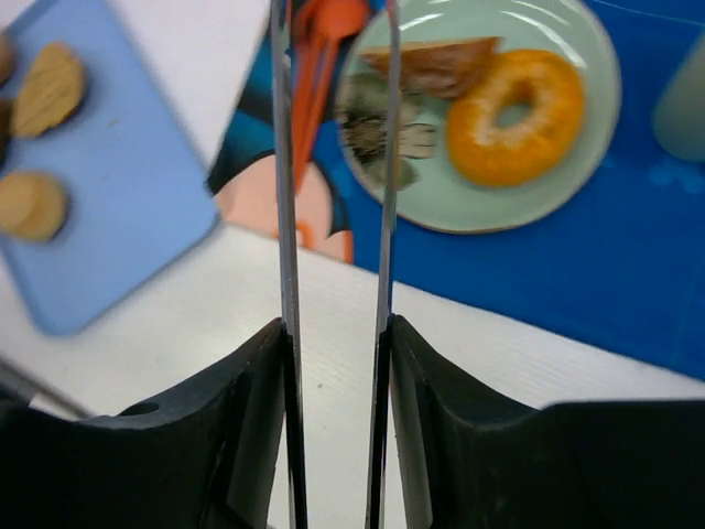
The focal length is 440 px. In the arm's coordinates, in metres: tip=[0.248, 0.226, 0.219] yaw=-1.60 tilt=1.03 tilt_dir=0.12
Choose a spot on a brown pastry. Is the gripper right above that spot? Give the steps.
Brown pastry: at (52, 88)
Going straight down, the gripper lands at: (409, 325)
Gap right in the image ≈ -0.333 m
Gap up in the image ≈ 0.227 m
Image right, in the arm's axes = (cos(yaw), sin(yaw)) = (cos(-1.60), sin(-1.60)) = (-0.029, -1.000)
Image up, in the arm's axes = (-sin(yaw), cos(yaw)) = (1.000, -0.029)
Move = gap right * image right + gap up * image up = -0.333 * (-0.029, -1.000) + 0.227 * (1.000, -0.029) = (0.237, 0.326) m
Target = tip + move = (0.248, 0.226) + (0.237, 0.326) = (0.485, 0.552) m
Distance to move = sqrt(0.237^2 + 0.326^2) = 0.403 m
Lined up (within 0.02 m)? 0.403 >= 0.02, so no
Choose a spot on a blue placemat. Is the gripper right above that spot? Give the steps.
Blue placemat: at (606, 272)
Going straight down, the gripper lands at: (409, 325)
Gap right in the image ≈ 0.139 m
Gap up in the image ≈ 0.034 m
Image right, in the arm's axes = (cos(yaw), sin(yaw)) = (cos(-1.60), sin(-1.60)) = (-0.029, -1.000)
Image up, in the arm's axes = (-sin(yaw), cos(yaw)) = (1.000, -0.029)
Move = gap right * image right + gap up * image up = 0.139 * (-0.029, -1.000) + 0.034 * (1.000, -0.029) = (0.030, -0.140) m
Target = tip + move = (0.248, 0.226) + (0.030, -0.140) = (0.278, 0.086) m
Distance to move = sqrt(0.030^2 + (-0.140)^2) = 0.143 m
Lined up (within 0.02 m)? 0.143 >= 0.02, so no
